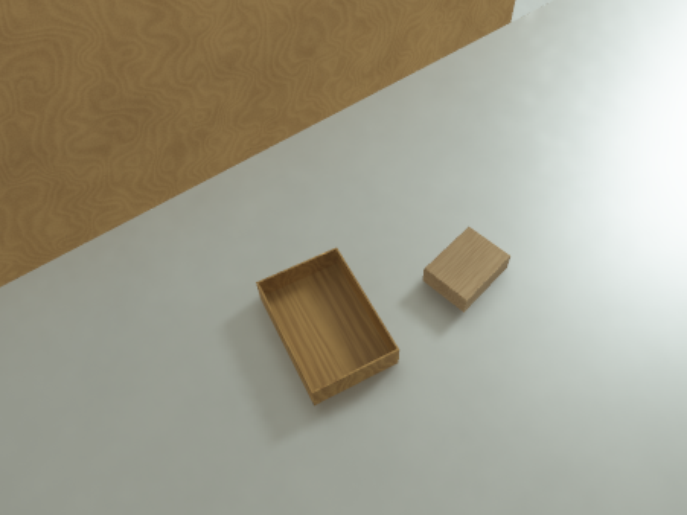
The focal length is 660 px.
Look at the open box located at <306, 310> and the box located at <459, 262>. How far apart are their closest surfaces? ~0.06m
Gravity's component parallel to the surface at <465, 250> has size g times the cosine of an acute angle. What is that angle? ~90 degrees
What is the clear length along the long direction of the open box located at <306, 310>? ~0.11m
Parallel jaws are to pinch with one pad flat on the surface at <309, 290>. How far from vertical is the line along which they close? ~0 degrees
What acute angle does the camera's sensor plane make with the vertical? ~57 degrees
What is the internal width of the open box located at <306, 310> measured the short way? ~0.08m
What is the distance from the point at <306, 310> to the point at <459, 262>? ~0.15m
